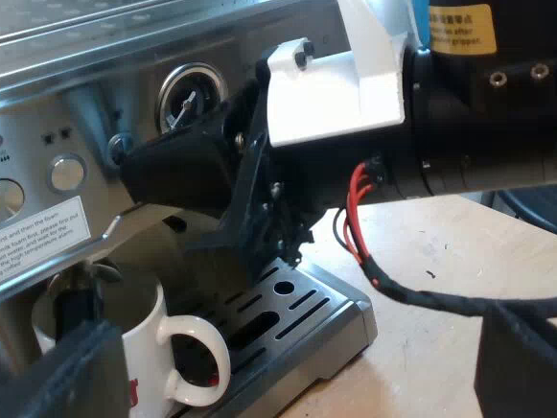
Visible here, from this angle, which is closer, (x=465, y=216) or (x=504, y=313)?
(x=504, y=313)

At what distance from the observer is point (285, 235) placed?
0.735 ft

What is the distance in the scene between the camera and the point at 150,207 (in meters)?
0.305

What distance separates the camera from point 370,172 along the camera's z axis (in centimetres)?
21.1

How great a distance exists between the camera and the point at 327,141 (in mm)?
211

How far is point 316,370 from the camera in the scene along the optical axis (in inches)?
18.57

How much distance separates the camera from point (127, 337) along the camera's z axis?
34.7cm

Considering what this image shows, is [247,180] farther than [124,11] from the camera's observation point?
No

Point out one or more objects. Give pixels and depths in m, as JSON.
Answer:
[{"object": "white mug", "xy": [149, 340], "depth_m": 0.361}, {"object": "espresso machine", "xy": [85, 85], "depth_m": 0.255}, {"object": "slotted drip tray", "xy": [306, 312], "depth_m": 0.493}, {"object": "pressure gauge", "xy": [191, 96], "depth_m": 0.299}, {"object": "small ringed button", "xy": [116, 149], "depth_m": 0.278}, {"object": "desk", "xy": [420, 364], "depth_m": 0.519}]

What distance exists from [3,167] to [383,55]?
0.518ft

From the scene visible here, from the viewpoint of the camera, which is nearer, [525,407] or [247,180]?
[525,407]

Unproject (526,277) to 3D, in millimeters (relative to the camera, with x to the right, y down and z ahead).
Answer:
(263, 73, 617)

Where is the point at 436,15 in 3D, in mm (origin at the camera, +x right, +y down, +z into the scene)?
(49, -60, 183)

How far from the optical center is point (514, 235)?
680 mm

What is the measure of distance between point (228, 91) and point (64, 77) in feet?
0.304

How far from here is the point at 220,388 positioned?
15.32 inches

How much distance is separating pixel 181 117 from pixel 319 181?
0.351 ft

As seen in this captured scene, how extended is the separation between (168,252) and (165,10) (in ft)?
0.763
